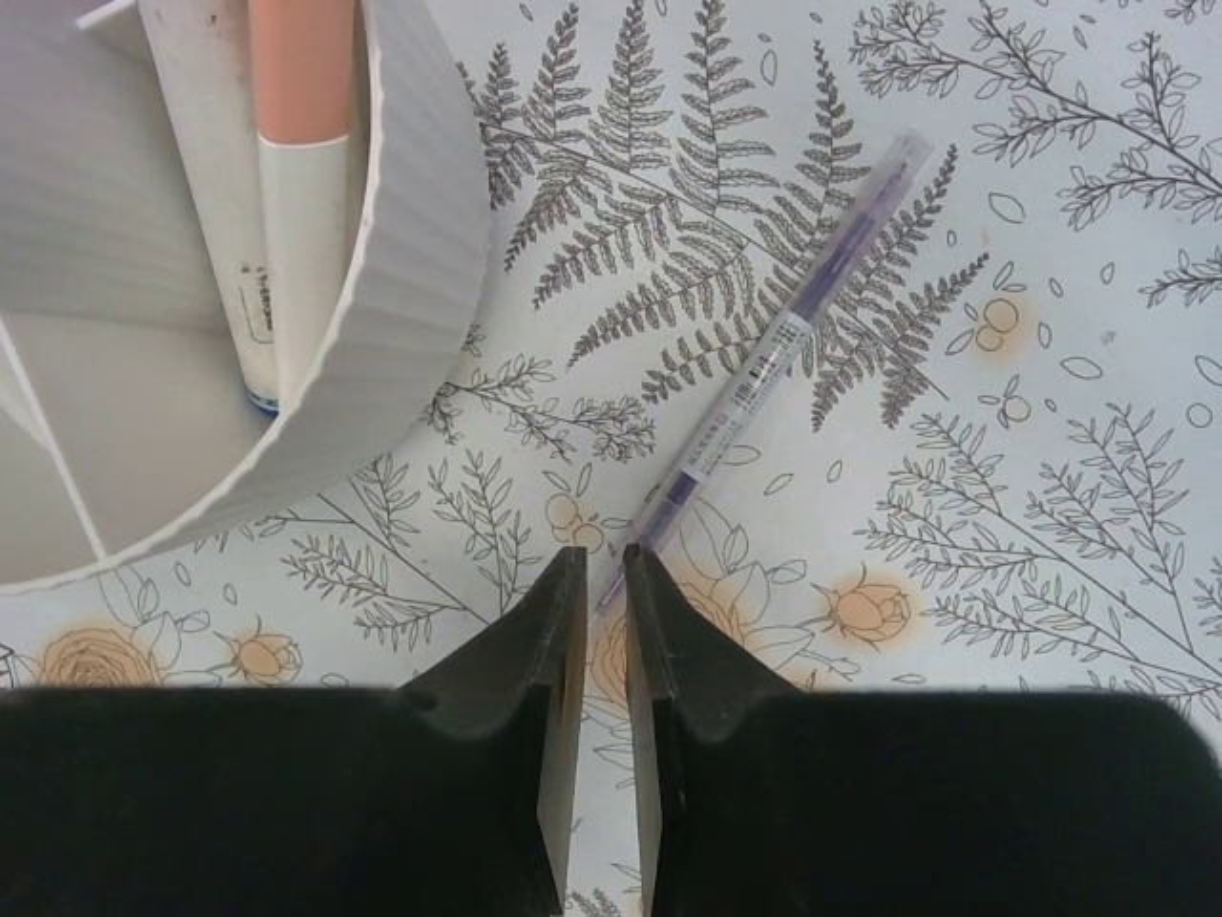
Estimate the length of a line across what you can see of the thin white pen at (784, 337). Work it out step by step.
Physical size: about 12.5 cm
Endpoints: (643, 545), (920, 137)
Size in pixels = sqrt((920 - 643)^2 + (545 - 137)^2) = 493 px
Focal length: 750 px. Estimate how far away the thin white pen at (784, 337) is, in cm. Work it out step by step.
Distance = focal length * physical size / size in pixels = 750 * 12.5 / 493 = 19.0 cm
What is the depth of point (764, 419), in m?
0.198
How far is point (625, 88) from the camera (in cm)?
19.3
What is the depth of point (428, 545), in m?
0.210
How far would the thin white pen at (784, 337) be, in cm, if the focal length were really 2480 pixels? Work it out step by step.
Distance = focal length * physical size / size in pixels = 2480 * 12.5 / 493 = 62.9 cm
